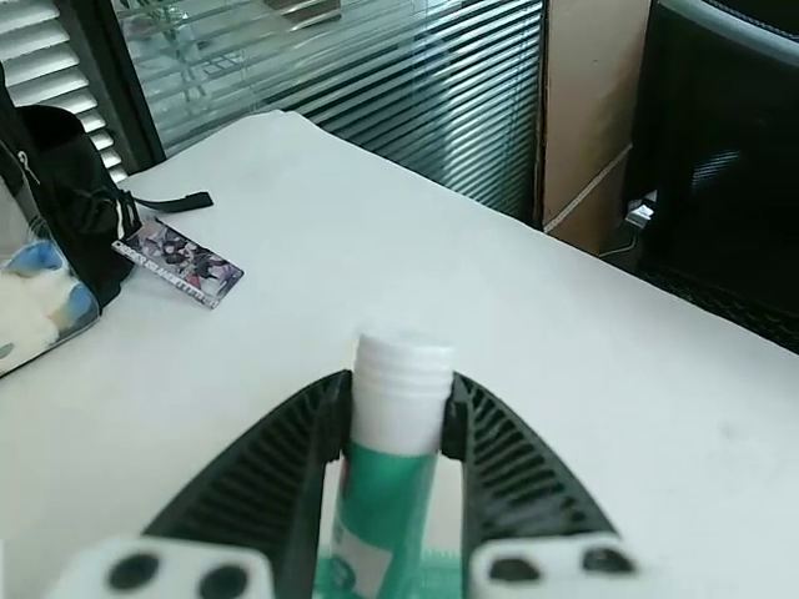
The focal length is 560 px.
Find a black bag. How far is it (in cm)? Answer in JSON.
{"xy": [88, 211], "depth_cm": 43.3}
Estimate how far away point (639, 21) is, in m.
1.141
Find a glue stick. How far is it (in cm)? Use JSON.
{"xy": [403, 368], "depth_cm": 12.3}
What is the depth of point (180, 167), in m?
0.633
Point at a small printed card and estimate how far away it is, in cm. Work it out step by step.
Position in the image: (201, 273)
Edge pixels: (134, 233), (229, 290)
Size in the image = sqrt((229 - 134)^2 + (290 - 233)^2) = 111 px
True size: about 9.3 cm
Depth = focal length * true size / size in the image = 560 * 9.3 / 111 = 46.9 cm
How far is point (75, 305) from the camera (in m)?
0.439
